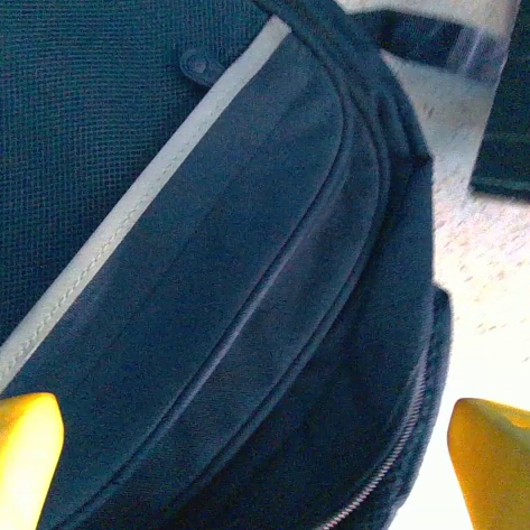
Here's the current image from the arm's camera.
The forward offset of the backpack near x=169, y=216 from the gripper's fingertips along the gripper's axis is 0.084 m.
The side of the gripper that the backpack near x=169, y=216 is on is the left.
